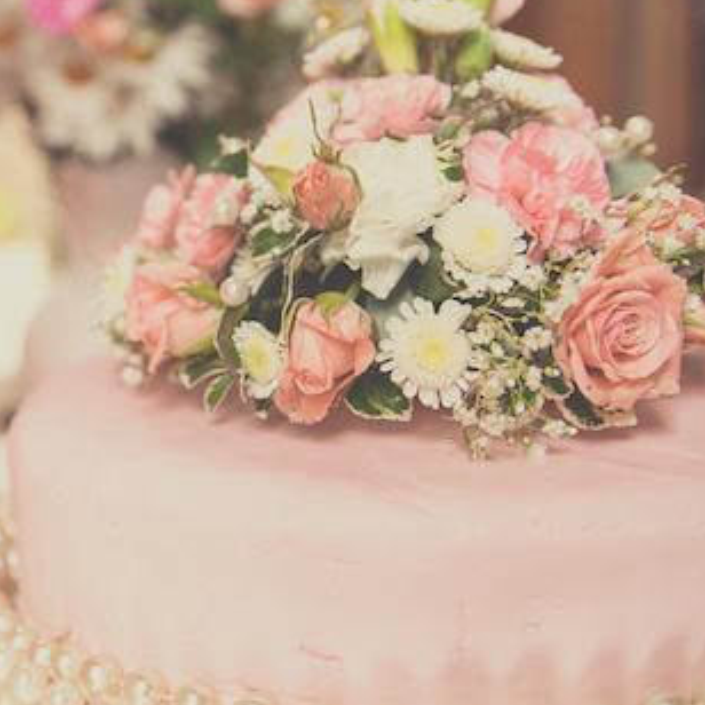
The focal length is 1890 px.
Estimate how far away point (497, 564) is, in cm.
46.2
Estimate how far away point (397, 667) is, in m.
0.475
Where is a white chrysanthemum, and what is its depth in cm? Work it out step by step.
Pixel: (117, 92)
Endpoints: (37, 115), (209, 67)
Size in pixels = √((209 - 37)² + (115 - 67)²) = 179 px
Actual size ≈ 7.8 cm
Depth = focal length × actual size / size in pixels = 1890 × 7.8 / 179 = 82.4 cm
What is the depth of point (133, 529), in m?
0.498
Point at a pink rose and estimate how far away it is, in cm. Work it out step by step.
Pixel: (626, 328)
Endpoints: (612, 410), (637, 232)
Size in pixels = √((637 - 612)² + (410 - 232)²) = 180 px
Actual size ≈ 4.6 cm
Depth = focal length × actual size / size in pixels = 1890 × 4.6 / 180 = 48.3 cm
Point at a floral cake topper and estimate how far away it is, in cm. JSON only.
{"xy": [438, 227], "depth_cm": 49.2}
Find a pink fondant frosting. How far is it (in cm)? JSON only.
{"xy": [445, 548], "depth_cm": 46.2}
